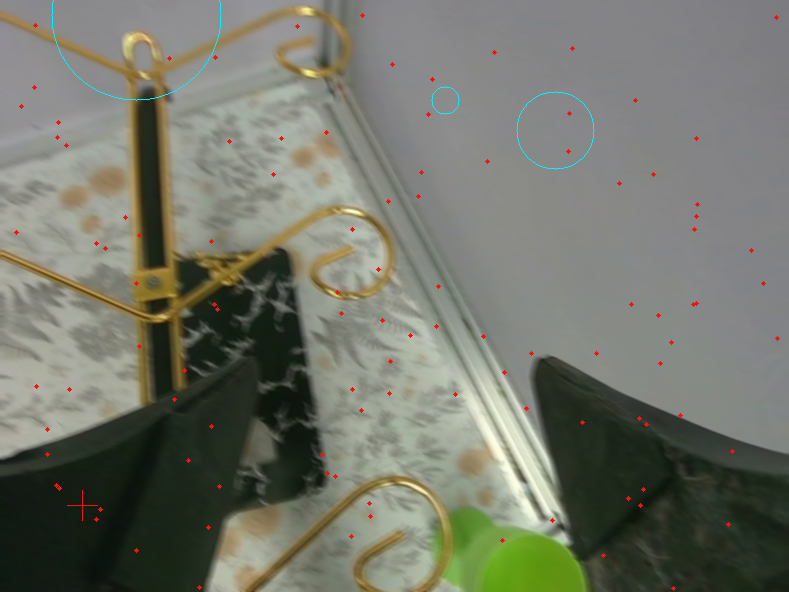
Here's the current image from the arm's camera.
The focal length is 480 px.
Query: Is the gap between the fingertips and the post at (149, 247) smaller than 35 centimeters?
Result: Yep.
